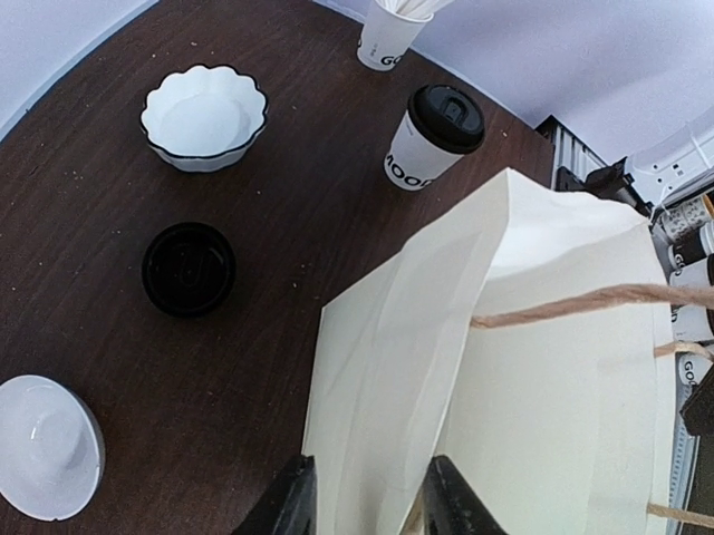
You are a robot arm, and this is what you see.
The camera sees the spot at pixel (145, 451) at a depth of 0.272 metres.
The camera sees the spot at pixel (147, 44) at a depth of 0.391 metres.
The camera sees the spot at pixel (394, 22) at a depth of 0.407 metres.
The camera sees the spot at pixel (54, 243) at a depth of 0.291 metres.
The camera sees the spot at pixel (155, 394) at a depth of 0.292 metres.
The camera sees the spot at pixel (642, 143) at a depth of 0.567 metres.
